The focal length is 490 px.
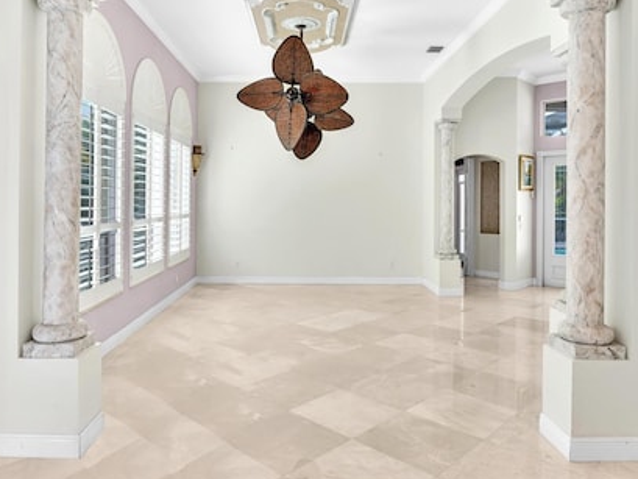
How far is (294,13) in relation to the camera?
5.20 meters

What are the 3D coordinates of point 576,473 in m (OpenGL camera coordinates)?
(1.40, -1.27, -2.79)

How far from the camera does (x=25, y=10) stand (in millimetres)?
2795

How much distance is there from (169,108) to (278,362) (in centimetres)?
406

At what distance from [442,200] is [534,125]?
251 centimetres

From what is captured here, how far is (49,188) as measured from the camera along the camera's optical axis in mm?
2858

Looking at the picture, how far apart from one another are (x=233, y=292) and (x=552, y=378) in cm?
560

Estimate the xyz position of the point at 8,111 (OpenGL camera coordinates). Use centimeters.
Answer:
(-180, 74, -277)

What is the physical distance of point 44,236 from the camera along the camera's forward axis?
288 cm

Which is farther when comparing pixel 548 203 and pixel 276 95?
pixel 548 203

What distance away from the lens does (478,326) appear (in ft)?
19.7

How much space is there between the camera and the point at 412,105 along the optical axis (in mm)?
8669

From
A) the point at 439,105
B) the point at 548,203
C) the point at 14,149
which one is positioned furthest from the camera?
the point at 548,203

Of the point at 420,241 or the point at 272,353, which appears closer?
the point at 272,353

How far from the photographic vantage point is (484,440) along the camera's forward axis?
3.13 metres

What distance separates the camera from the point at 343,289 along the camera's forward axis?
837 cm

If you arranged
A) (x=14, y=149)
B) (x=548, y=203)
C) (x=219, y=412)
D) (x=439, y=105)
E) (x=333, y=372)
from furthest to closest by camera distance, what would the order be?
(x=548, y=203)
(x=439, y=105)
(x=333, y=372)
(x=219, y=412)
(x=14, y=149)

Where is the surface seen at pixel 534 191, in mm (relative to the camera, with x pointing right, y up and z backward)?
(3868, 884, -9014)

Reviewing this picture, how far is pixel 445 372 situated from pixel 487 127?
5681 mm

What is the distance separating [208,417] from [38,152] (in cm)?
203

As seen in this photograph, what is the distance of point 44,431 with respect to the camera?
9.32ft

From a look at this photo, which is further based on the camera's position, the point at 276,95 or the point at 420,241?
the point at 420,241

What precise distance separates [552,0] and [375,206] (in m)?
5.78
